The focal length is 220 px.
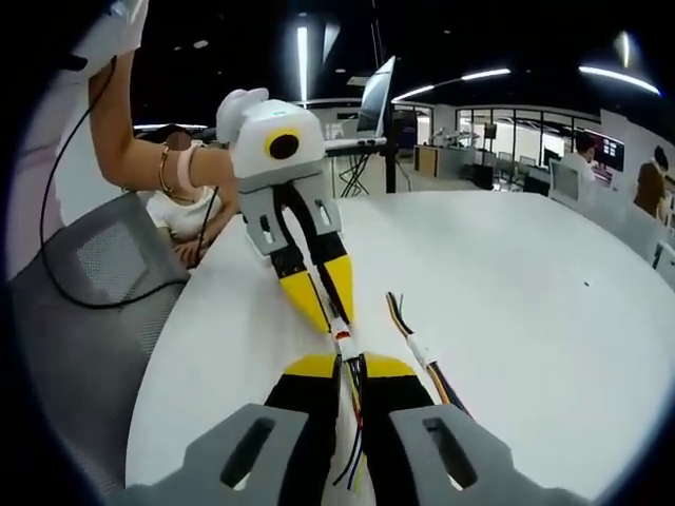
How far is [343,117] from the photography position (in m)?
5.255

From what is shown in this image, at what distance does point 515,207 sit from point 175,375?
0.797m

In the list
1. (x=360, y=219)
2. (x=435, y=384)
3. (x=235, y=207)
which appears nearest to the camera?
(x=435, y=384)

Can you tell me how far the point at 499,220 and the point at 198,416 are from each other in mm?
586

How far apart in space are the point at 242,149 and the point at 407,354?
193 millimetres

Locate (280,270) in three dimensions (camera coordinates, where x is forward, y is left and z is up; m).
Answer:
(0.168, 0.051, -0.012)

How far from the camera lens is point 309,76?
3.848 m

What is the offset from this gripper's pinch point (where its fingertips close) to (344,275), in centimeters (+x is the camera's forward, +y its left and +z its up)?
(5.3, 1.3, 3.9)

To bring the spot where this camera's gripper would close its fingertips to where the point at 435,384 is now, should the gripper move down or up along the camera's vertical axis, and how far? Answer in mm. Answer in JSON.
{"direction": "down", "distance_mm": 43}

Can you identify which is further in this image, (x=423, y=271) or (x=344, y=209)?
(x=344, y=209)

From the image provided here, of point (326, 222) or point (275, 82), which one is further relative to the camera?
point (275, 82)

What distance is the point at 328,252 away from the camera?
0.179 meters

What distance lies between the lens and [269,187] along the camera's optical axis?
6.59 inches

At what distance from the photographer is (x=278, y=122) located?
0.360 ft

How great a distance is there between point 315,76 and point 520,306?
568.7cm

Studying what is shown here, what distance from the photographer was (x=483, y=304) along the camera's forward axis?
204 mm

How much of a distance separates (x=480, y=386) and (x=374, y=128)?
0.588 m

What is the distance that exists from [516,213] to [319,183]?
1.812ft

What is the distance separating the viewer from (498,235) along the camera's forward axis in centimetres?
34.6

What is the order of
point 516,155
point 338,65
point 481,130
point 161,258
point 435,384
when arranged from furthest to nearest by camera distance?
point 481,130 → point 516,155 → point 338,65 → point 161,258 → point 435,384

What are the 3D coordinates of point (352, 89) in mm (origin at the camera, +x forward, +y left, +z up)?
(4662, -183, 4411)

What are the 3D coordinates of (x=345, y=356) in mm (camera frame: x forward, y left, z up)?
(124, 0, -62)

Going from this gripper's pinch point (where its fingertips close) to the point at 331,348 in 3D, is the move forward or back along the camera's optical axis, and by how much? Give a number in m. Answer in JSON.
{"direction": "forward", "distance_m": 0.050}

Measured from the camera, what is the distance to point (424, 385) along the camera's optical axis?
0.139 metres

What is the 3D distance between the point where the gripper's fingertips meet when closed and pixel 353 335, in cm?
6.4

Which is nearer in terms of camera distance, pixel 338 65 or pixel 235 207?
pixel 235 207

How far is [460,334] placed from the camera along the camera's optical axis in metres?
0.175
